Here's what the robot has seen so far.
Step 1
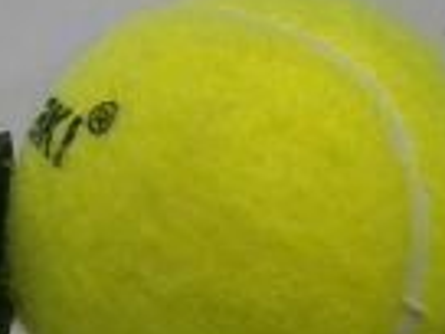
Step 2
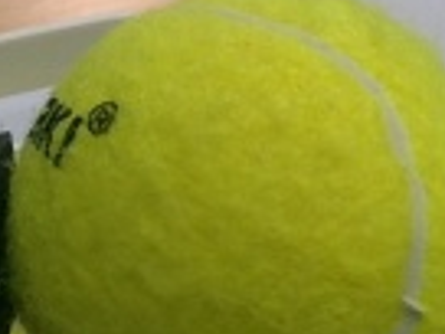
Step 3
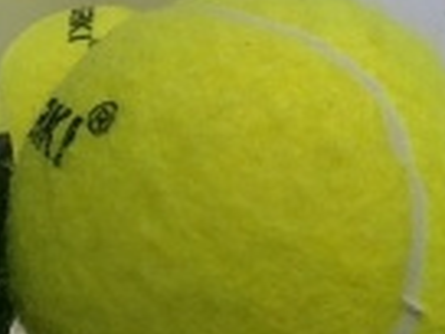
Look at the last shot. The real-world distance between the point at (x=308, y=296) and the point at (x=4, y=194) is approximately 0.05 m.
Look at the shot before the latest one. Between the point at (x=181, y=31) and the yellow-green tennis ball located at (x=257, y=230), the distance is 0.02 m.
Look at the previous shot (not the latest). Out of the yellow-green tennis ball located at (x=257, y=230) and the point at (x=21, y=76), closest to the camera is the yellow-green tennis ball located at (x=257, y=230).
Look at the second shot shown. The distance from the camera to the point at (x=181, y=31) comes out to 0.07 m.
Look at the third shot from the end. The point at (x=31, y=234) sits 0.07 m from the camera.
